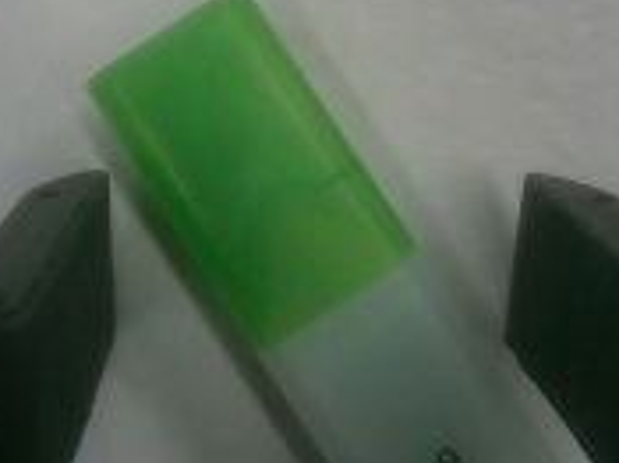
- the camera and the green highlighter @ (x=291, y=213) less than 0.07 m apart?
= no
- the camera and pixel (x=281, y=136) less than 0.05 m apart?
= no
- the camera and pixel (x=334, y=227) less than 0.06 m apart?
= no
